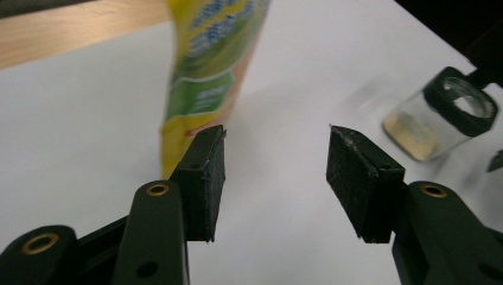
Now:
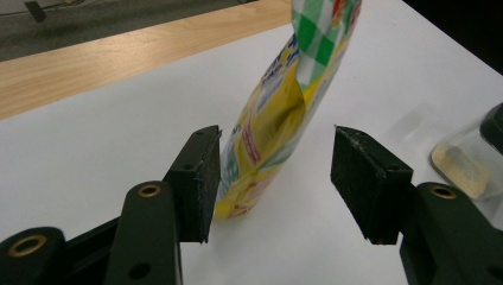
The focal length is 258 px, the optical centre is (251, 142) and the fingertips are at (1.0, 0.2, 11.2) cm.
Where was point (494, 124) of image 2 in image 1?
[439, 95]
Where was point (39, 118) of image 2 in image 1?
out of view
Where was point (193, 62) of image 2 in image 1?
[151, 34]
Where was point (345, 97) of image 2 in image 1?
[306, 70]
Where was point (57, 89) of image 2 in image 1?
[4, 60]
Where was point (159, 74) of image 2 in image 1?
[114, 45]
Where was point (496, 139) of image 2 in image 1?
[443, 108]
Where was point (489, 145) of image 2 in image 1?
[436, 113]
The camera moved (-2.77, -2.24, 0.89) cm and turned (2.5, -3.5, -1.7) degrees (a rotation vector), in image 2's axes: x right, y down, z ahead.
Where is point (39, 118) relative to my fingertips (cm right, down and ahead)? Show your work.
Same point in image 1: out of view, so can't triangulate
Estimated depth ≈ 22.4 cm
Right of the camera ≈ -18.6 cm
Down from the camera ≈ -2.1 cm
From the fingertips = (right, down, depth) − fingertips = (-18.6, -2.1, 22.4) − (1.0, 0.2, 11.2) = (-19.6, -2.3, 11.2) cm
Between the fingers? no
